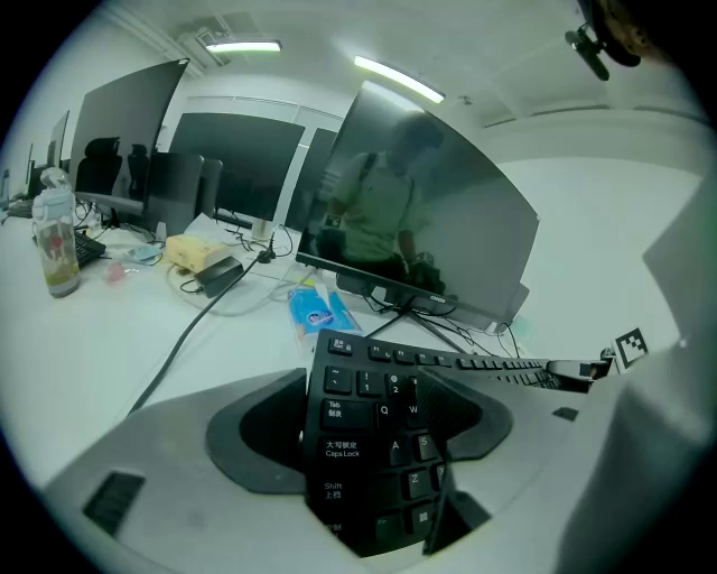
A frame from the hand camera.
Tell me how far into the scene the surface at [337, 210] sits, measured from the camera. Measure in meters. 0.260 m
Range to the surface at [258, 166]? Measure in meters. 0.457 m
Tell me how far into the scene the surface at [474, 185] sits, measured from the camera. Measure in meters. 0.289 m
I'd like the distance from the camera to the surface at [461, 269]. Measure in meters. 0.347 m
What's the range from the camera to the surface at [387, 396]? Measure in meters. 0.095 m
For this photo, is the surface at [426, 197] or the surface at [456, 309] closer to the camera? The surface at [426, 197]
